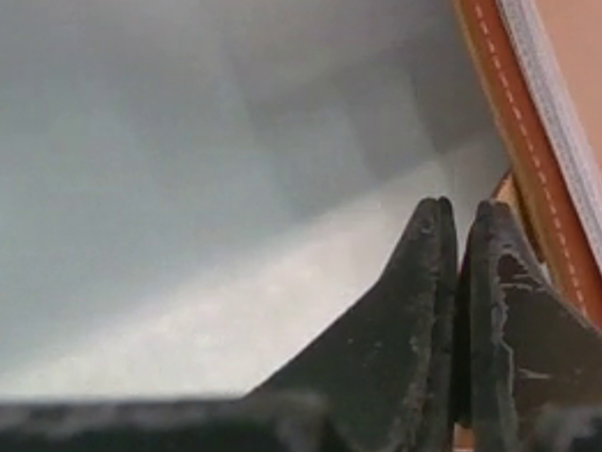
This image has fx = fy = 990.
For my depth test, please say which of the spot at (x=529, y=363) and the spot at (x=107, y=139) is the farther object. the spot at (x=107, y=139)
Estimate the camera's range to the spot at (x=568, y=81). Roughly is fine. about 148 mm
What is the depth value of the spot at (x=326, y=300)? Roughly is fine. about 188 mm
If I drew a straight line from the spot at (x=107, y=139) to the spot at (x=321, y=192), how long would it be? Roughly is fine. about 39 mm
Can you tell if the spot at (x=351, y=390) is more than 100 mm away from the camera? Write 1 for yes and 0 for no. 0
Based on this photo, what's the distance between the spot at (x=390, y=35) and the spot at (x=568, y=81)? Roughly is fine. about 40 mm
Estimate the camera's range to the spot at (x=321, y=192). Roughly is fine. about 181 mm
